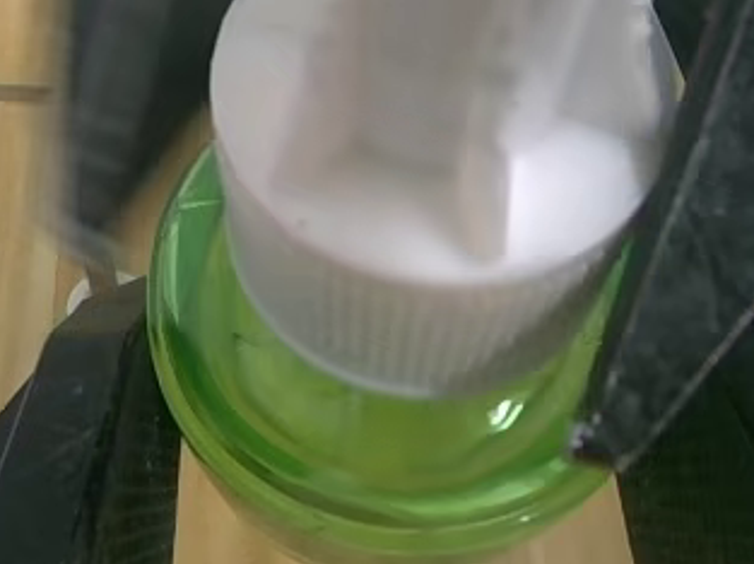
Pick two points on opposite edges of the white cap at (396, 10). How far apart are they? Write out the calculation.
True size ≈ 2.5 cm
Opposite edges: (236, 1), (652, 25)
Apparent size = √((652 − 236)² + (25 − 1)²) = 417 px
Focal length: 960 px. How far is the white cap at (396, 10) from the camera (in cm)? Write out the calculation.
Distance = focal length × true size / apparent size = 960 × 2.5 / 417 = 5.8 cm
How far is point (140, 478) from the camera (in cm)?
7.1
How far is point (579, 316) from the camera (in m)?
0.063
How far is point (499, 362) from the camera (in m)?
0.063
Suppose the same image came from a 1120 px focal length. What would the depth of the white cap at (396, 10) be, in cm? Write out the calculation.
Distance = focal length × true size / apparent size = 1120 × 2.5 / 417 = 6.7 cm
